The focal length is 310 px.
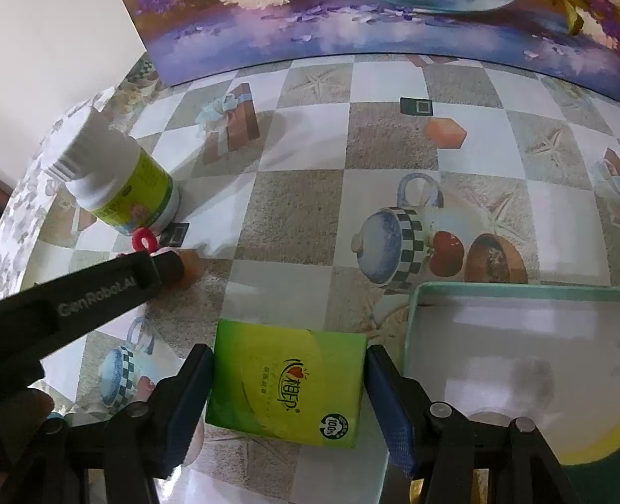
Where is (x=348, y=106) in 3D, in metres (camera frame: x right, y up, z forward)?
(0.031, 0.112, 0.217)

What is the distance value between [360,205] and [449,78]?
151 millimetres

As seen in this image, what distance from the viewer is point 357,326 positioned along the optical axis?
15.3 cm

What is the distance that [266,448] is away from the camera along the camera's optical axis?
5.33 inches

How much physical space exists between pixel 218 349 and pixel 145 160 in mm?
137

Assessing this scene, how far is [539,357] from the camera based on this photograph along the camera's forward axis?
11.8 cm

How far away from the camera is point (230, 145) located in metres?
0.23

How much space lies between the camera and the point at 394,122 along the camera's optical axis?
0.20m

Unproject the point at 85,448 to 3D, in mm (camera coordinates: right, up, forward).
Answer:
(-57, -50, 51)

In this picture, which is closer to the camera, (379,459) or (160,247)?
(379,459)

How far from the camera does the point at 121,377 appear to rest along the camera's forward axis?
17.0 centimetres

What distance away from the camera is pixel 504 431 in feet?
0.21

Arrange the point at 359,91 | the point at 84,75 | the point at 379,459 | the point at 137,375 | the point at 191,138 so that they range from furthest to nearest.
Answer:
the point at 84,75 → the point at 191,138 → the point at 359,91 → the point at 137,375 → the point at 379,459

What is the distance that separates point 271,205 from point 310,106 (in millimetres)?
96

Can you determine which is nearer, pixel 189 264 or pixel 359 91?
pixel 189 264

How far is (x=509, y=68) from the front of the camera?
0.20m

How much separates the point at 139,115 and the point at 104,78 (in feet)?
0.73

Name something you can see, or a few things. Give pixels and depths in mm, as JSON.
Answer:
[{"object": "toy", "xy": [145, 241], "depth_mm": 205}, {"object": "green tissue pack", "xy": [287, 386], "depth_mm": 107}, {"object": "bench", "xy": [305, 196], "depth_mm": 192}]
